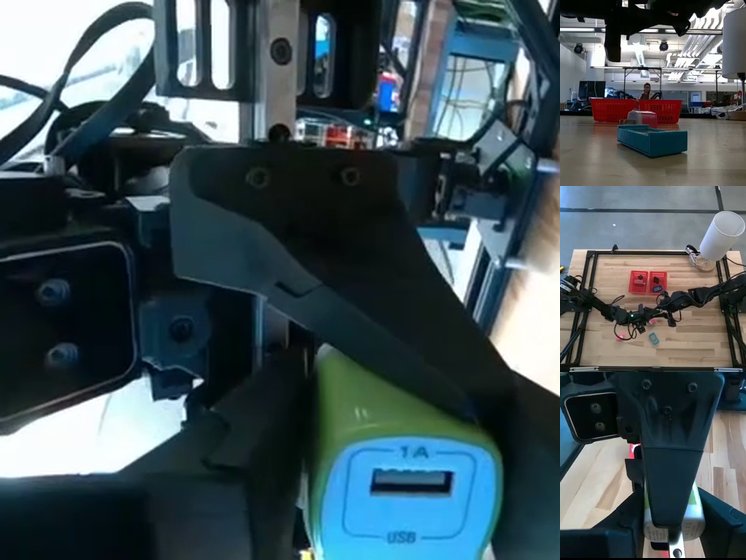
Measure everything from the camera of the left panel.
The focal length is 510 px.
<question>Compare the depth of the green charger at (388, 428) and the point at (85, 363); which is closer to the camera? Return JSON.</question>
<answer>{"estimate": "green charger at (388, 428)"}</answer>
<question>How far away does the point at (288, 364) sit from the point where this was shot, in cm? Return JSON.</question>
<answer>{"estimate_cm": 9.2}</answer>
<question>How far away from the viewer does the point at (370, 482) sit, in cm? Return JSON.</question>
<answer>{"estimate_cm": 7.1}</answer>
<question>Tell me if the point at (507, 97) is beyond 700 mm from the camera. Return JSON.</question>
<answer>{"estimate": false}</answer>
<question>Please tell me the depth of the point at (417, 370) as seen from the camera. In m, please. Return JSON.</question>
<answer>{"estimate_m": 0.078}</answer>
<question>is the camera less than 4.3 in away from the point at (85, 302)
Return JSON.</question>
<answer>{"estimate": false}</answer>
